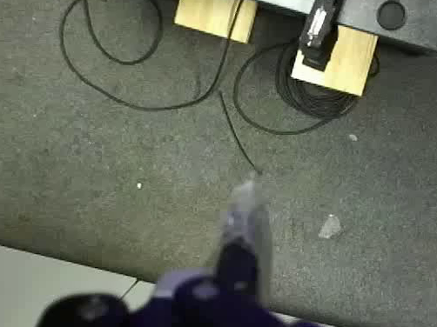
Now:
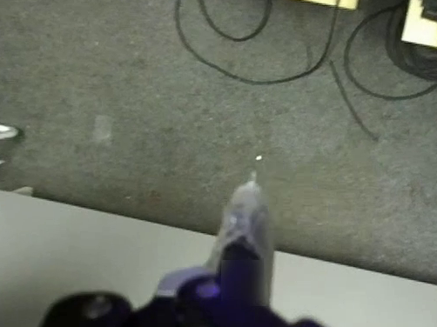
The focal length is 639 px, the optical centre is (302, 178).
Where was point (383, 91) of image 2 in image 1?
[270, 125]
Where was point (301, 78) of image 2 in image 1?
[188, 107]
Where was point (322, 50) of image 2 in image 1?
[211, 81]
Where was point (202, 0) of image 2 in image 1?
[90, 19]
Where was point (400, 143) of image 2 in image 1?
[284, 177]
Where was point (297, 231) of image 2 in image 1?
[175, 263]
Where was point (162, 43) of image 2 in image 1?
[43, 60]
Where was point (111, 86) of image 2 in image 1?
out of view
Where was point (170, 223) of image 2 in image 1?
[40, 250]
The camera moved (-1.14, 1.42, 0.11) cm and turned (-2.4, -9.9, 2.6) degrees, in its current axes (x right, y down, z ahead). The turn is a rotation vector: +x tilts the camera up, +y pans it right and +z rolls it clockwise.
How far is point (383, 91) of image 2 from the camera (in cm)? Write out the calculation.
Match in image 1: (270, 125)
Lens distortion: small
Without the rotation = (270, 125) rotated by (2.4, 9.9, -2.6) degrees = (378, 96)
Disparity in x = 378 - 383 = -5 px, too small to triangulate
Depth ≈ 151.3 cm
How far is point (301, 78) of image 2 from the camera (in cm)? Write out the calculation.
Match in image 1: (188, 107)
Lens distortion: small
Without the rotation = (188, 107) rotated by (2.4, 9.9, -2.6) degrees = (296, 84)
Disparity in y = 84 - 78 = 6 px, too small to triangulate
Depth ≈ 153.8 cm
